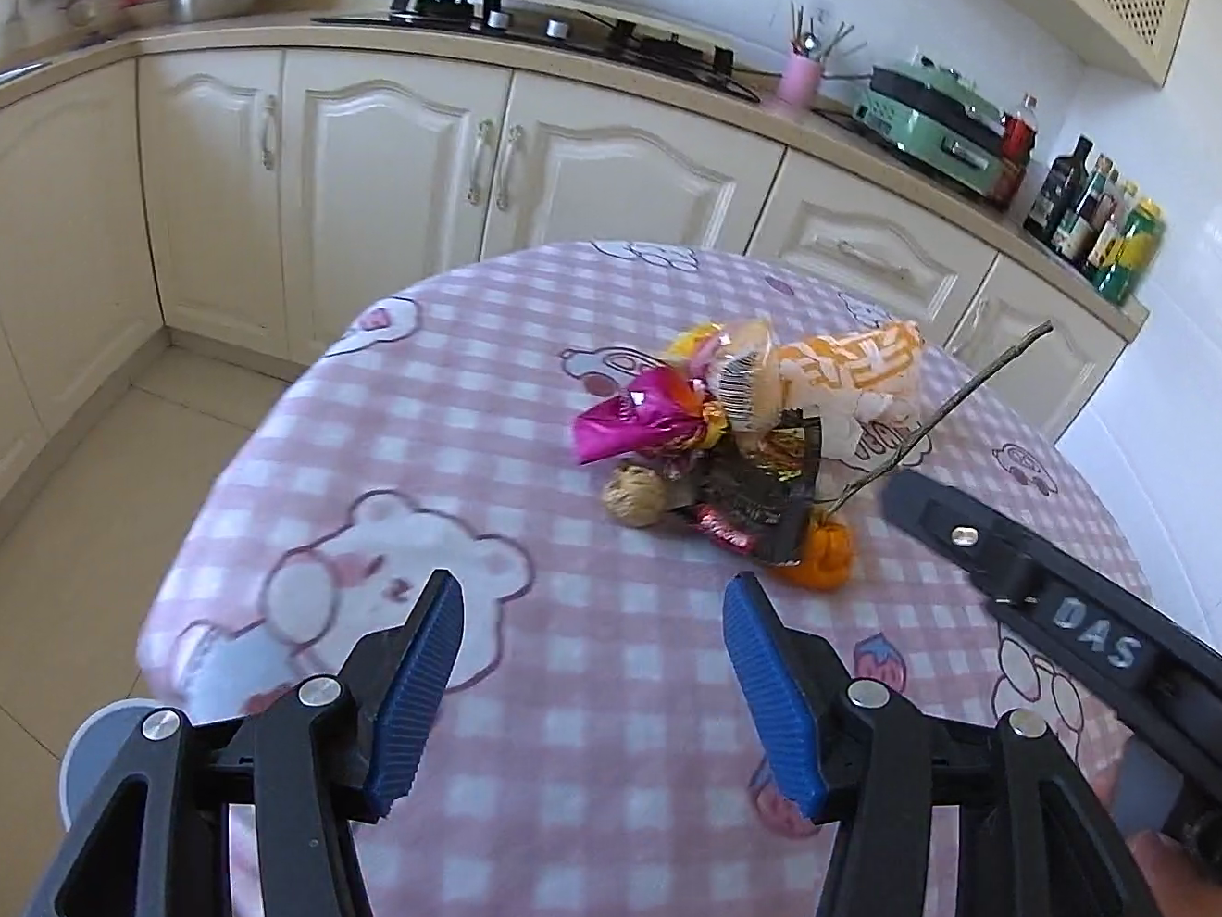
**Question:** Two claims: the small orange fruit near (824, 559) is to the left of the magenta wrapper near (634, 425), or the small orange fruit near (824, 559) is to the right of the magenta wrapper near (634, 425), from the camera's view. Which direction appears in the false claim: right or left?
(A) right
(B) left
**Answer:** (B)

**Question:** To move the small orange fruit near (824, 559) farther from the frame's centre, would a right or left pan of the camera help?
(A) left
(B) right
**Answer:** (A)

